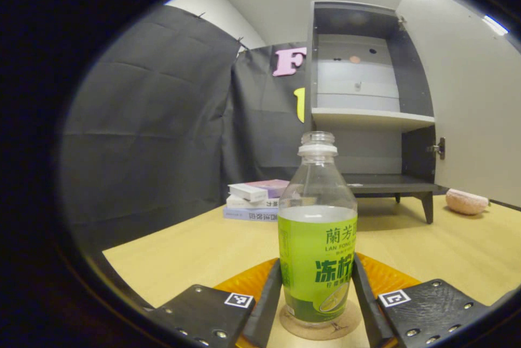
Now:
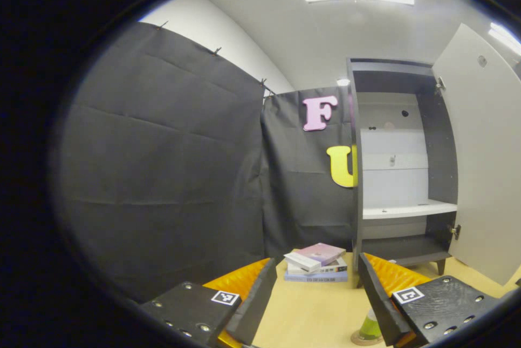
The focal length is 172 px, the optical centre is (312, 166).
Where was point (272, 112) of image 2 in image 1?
[244, 63]
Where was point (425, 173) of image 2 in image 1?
[396, 104]
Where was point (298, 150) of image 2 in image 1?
[265, 92]
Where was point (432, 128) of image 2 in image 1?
[401, 62]
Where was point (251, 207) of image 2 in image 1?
[210, 149]
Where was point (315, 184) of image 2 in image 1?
[279, 122]
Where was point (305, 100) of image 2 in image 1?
[278, 51]
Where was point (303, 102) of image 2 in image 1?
[275, 53]
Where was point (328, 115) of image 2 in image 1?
[298, 63]
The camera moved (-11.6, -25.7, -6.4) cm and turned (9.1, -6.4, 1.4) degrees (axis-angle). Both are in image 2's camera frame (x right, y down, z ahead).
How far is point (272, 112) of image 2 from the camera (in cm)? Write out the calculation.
Match in image 1: (244, 63)
Lens distortion: too large to triangulate
Depth ~ 136.1 cm
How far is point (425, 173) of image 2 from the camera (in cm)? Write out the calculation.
Match in image 1: (396, 104)
Lens distortion: too large to triangulate
Depth ~ 71.6 cm
